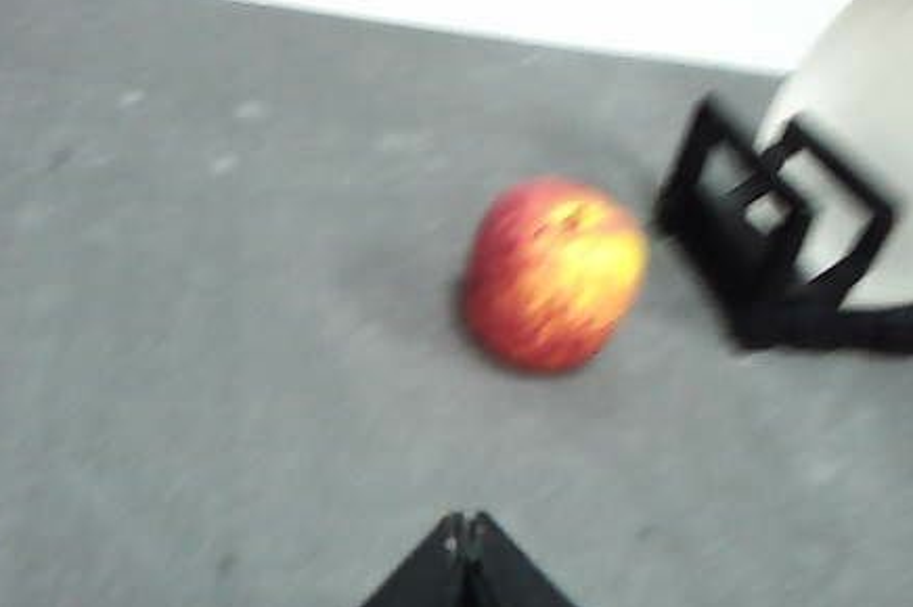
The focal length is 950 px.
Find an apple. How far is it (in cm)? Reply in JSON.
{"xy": [555, 273], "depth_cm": 36.6}
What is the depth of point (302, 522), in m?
0.308
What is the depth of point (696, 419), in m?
0.401
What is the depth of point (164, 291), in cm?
39.2
